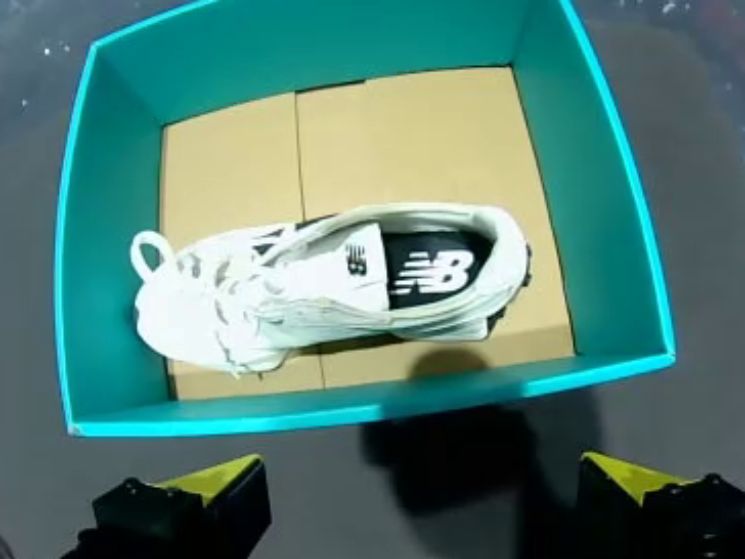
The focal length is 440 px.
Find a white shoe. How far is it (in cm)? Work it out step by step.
Position in the image: (332, 275)
Edges: (325, 218), (340, 343)
Apparent size = √((340 − 325)² + (343 − 218)²) = 126 px
Actual size ≈ 7.5 cm
Depth = focal length × actual size / apparent size = 440 × 7.5 / 126 = 26.2 cm
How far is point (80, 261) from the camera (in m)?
0.228
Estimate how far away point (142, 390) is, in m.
0.288
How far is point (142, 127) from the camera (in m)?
0.316
